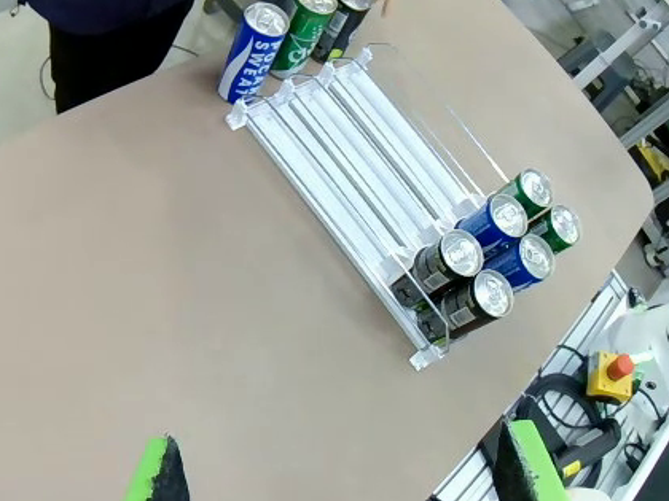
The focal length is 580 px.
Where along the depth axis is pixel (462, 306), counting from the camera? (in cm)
Roughly 58.8 cm.
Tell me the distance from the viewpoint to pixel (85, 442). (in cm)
Roughly 48.5 cm.
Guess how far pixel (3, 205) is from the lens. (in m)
Roughly 0.536 m.
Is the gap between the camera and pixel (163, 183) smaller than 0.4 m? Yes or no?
No.
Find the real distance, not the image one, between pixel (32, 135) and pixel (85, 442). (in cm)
Roughly 34.2 cm.
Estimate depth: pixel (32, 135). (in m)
Roughly 0.578 m.
